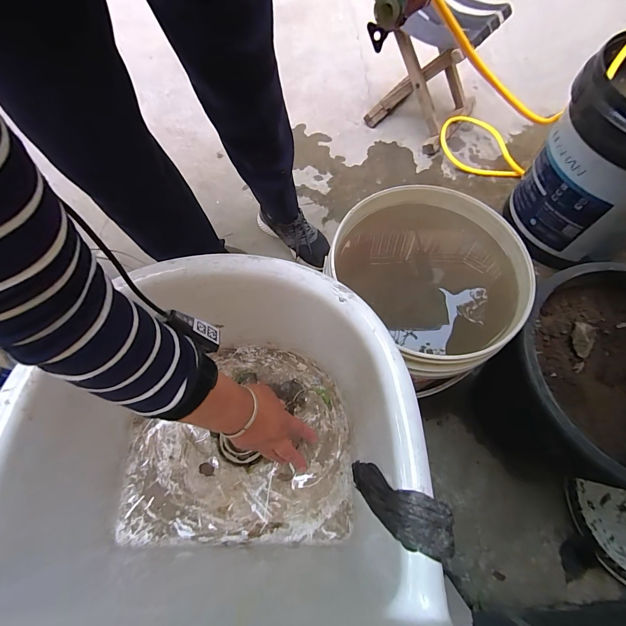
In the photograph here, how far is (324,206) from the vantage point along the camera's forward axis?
1.033 metres

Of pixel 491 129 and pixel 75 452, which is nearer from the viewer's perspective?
pixel 75 452

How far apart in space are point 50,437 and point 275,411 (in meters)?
0.263

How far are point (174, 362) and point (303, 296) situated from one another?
188mm

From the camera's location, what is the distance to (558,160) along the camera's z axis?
0.757 meters

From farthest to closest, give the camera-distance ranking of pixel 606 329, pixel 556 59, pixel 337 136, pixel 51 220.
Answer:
pixel 556 59 → pixel 337 136 → pixel 606 329 → pixel 51 220

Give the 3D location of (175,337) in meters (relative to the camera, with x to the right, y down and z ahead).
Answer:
(-0.125, 0.022, 0.306)

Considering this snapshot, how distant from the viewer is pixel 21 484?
0.357 m

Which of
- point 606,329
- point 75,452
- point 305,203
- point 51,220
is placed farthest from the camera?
point 305,203

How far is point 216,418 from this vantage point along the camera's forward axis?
35.9 centimetres

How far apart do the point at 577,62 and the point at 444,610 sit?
187.6 centimetres

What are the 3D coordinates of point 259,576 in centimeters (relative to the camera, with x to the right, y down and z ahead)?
(-7.8, 38.2, 49.1)

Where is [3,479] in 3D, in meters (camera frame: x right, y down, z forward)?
(-0.310, 0.167, 0.339)

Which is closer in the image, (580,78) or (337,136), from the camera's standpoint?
(580,78)

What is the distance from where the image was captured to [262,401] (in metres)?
0.437

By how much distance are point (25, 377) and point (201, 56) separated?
0.535 meters

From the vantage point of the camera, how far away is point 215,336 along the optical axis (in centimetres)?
38.4

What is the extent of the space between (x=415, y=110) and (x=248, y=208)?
67.5 centimetres

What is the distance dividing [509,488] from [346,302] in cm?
58.2

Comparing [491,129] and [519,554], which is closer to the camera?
[519,554]

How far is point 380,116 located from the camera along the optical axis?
3.817 feet

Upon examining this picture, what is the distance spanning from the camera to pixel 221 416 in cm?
36.3

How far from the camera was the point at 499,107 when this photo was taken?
1.210 m
